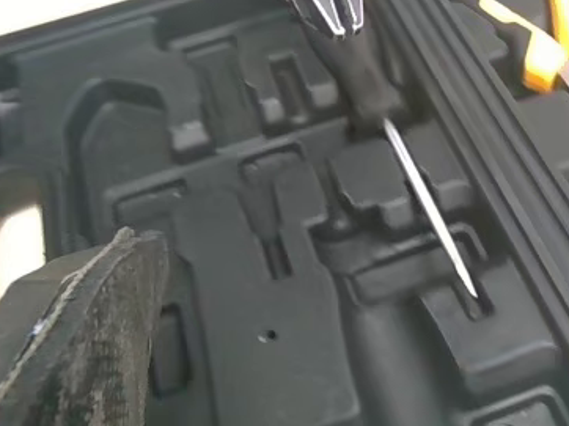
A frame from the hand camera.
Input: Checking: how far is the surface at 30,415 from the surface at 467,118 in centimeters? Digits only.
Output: 18
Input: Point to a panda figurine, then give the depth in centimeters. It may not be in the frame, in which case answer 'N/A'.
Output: N/A
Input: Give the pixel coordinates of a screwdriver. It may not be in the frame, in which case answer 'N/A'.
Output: 433,213
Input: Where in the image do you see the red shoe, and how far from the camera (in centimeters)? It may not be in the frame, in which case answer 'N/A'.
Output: N/A
